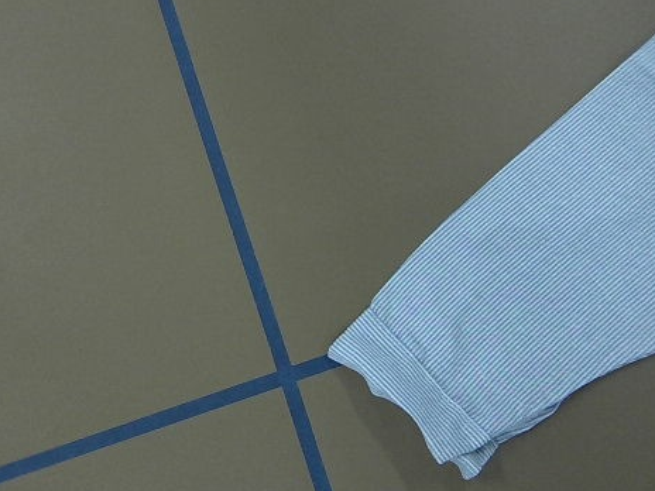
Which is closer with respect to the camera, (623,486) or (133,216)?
(623,486)

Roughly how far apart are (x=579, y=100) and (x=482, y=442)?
22.9cm

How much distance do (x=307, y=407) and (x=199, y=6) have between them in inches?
11.37

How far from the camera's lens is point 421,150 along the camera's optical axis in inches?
17.30

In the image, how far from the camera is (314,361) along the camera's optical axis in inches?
16.83

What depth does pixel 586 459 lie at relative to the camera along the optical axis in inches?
16.13

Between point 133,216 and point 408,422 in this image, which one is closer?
point 408,422

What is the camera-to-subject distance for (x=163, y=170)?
45.0 centimetres

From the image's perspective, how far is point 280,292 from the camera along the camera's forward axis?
43.4 centimetres

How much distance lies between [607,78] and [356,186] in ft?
0.595

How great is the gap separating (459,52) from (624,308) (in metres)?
0.198

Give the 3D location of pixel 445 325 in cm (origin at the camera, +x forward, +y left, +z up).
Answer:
(42.1, -7.5, -5.0)

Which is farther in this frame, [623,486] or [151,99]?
[151,99]

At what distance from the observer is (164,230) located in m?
0.444

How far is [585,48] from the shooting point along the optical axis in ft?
1.445

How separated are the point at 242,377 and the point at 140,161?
0.164 m

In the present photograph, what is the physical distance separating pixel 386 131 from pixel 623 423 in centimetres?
23.6

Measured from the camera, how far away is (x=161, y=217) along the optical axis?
0.446 meters

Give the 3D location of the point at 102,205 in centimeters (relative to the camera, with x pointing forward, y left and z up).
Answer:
(44.9, 15.5, 2.8)

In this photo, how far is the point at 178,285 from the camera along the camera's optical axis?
43.9cm

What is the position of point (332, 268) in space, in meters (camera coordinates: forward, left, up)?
(0.434, -0.003, -0.015)
